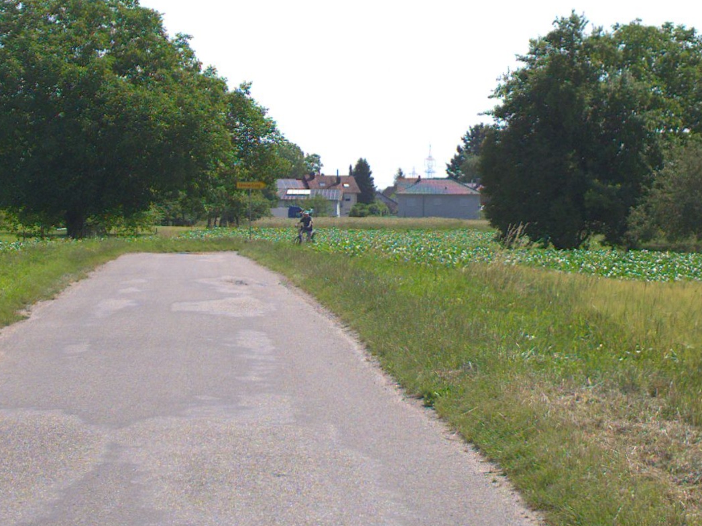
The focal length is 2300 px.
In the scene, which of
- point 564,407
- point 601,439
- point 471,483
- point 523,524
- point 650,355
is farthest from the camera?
point 650,355

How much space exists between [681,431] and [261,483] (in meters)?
2.74

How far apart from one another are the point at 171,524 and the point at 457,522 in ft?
4.37

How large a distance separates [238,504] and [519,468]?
209 centimetres

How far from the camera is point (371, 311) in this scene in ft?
85.7

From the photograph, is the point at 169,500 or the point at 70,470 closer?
the point at 169,500

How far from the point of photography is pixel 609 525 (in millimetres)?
9859

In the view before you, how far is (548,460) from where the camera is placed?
39.3 ft

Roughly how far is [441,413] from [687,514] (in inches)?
222

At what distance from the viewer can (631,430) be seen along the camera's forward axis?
13283 millimetres

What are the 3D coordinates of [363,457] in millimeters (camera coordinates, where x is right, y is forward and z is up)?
(71, 12936, -1085)

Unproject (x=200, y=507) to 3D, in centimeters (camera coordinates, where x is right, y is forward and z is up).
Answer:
(-70, 1071, -113)

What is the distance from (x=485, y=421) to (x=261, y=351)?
23.0 ft

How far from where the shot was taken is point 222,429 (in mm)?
14163

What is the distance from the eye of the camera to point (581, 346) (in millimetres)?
18417

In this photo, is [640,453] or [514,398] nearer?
[640,453]

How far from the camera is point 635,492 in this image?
1056 centimetres

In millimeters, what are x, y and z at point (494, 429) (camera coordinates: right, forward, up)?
(864, 13911, -994)

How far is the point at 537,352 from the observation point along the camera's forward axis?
17.0 m

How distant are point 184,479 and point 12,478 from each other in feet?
3.03

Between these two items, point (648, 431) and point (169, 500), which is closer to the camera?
point (169, 500)

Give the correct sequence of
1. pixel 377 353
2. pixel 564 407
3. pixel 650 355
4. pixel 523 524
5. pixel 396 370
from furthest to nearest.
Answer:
pixel 377 353 > pixel 396 370 > pixel 650 355 > pixel 564 407 > pixel 523 524

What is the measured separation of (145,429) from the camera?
14024 millimetres
